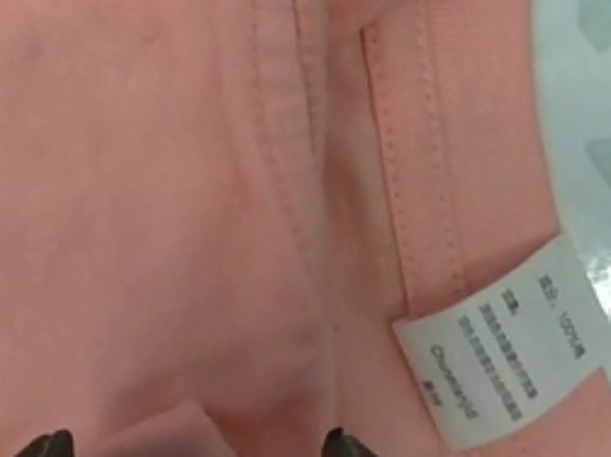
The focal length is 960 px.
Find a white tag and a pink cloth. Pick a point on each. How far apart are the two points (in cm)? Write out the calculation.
White tag: at (495, 358), depth ≈ 16.1 cm
Pink cloth: at (127, 156), depth ≈ 15.8 cm
Gap in the image plane ≈ 7.0 cm
Depth gap = 16.1 - 15.8 = 0.3 cm
Straight-line distance = √(gap in the image plane² + depth gap²) = √(7.0² + 0.3²) = 7.0 cm
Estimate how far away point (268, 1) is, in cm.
13.0
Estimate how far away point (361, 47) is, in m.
0.153
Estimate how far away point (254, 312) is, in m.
0.164
